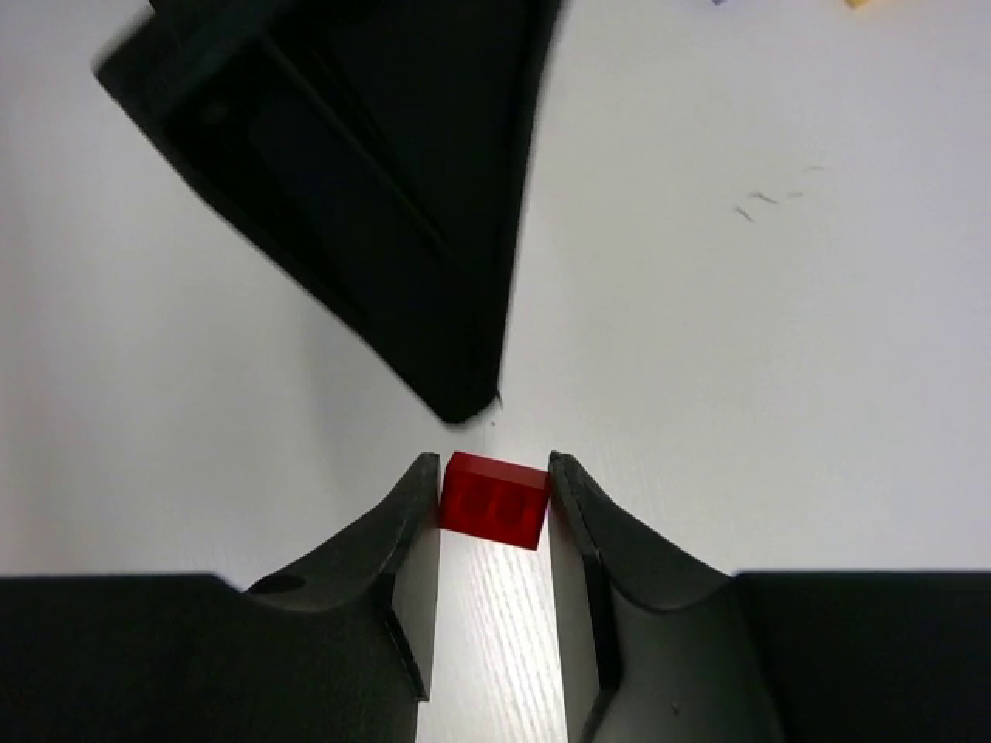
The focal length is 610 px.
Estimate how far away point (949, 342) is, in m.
0.377
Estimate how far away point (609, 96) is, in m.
0.369
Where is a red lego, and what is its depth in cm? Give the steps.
Location: (493, 499)
Opposite edges: (485, 537), (502, 462)
Apparent size = sqrt((502 - 485)**2 + (537 - 462)**2) = 77 px
True size ~ 1.7 cm
Depth = focal length * true size / apparent size = 610 * 1.7 / 77 = 13.5 cm
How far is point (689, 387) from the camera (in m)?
0.358
